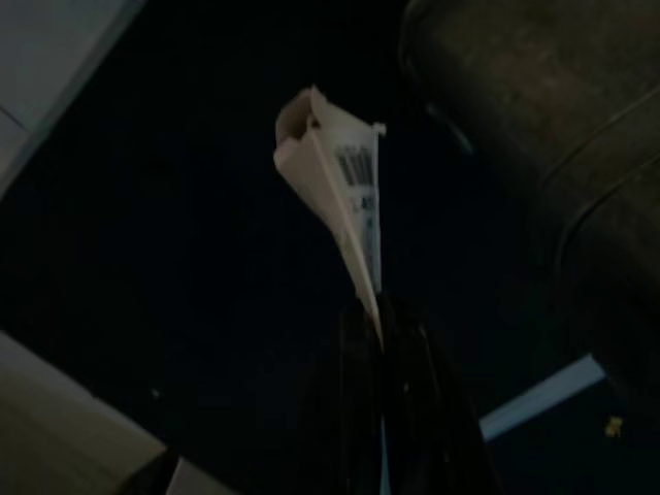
point 415,322 z-depth: 9 cm
point 369,171 z distance from camera: 10 cm
farthest of point 340,424 and point 367,314: point 367,314
direct distance point 367,314–point 340,424: 3 cm
